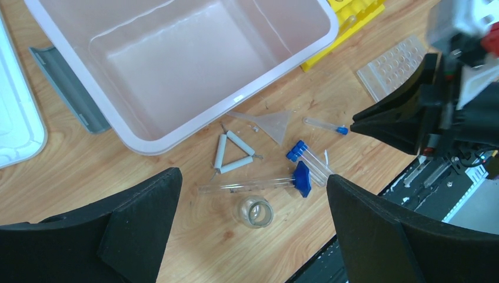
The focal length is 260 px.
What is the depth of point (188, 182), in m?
0.387
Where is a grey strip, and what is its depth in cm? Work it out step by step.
Location: (69, 88)
Edge pixels: (41, 48), (101, 132)
Span in pixels = √((101 − 41)² + (132 − 48)²) = 103 px
Actual span ≈ 10.2 cm
Depth = focal length × actual span ÷ span in pixels = 260 × 10.2 ÷ 103 = 25.7 cm
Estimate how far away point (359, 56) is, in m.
0.495
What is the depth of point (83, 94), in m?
0.247
